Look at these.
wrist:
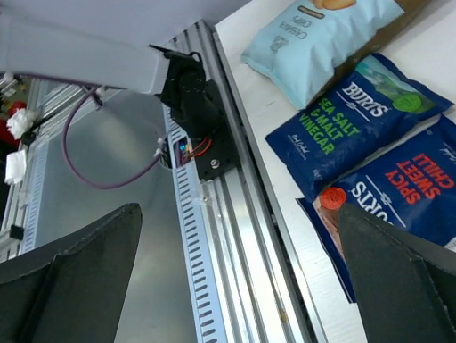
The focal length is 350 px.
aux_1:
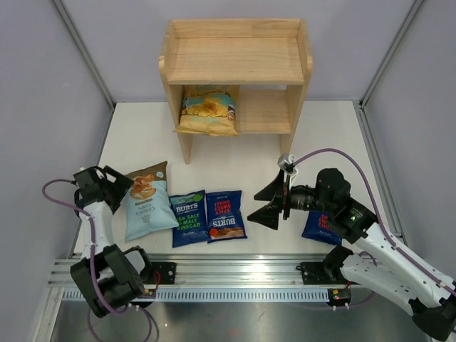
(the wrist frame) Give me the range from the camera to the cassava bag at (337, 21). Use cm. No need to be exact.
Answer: 44 centimetres
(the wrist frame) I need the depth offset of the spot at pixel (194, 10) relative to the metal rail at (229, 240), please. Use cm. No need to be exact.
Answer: 28 centimetres
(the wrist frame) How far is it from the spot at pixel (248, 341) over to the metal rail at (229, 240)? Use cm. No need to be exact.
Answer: 12 centimetres
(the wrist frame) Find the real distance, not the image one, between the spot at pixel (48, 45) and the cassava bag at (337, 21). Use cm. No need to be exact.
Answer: 34 centimetres
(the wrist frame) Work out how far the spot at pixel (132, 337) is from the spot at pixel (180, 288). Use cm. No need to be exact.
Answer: 9 centimetres
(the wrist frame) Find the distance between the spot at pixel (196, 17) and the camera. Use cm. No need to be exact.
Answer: 76 centimetres
